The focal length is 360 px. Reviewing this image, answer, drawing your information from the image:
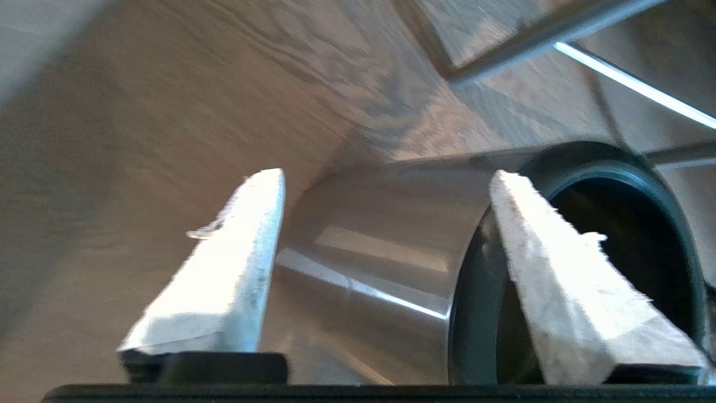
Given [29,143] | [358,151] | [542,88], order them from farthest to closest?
1. [542,88]
2. [358,151]
3. [29,143]

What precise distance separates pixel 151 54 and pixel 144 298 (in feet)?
0.923

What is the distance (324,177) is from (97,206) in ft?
0.864

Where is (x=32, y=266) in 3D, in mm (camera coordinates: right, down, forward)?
(-324, 62, 357)

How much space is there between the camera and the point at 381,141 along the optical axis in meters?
0.555

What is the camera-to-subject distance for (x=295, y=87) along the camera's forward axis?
500 millimetres

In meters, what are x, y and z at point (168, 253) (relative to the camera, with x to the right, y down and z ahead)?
(-0.217, 0.055, 0.411)

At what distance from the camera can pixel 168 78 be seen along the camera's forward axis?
1.405 feet

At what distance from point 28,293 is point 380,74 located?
1.667 feet

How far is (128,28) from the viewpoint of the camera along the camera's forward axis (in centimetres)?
41.5

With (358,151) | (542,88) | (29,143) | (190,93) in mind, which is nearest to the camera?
(29,143)

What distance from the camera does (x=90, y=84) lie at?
39.4cm

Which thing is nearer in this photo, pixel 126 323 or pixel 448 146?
pixel 126 323

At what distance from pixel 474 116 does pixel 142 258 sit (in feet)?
1.806

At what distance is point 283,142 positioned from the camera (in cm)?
48.4

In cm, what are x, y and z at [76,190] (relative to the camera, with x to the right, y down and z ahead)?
(-29.7, -1.5, 37.9)

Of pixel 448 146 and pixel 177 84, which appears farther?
pixel 448 146

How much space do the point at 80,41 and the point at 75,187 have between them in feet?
0.530

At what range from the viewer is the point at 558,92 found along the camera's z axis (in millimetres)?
732

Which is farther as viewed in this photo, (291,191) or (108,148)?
(291,191)

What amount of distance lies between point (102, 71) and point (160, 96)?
6.1 cm

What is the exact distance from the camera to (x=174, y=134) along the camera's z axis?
0.426m

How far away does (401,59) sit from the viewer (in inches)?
23.06
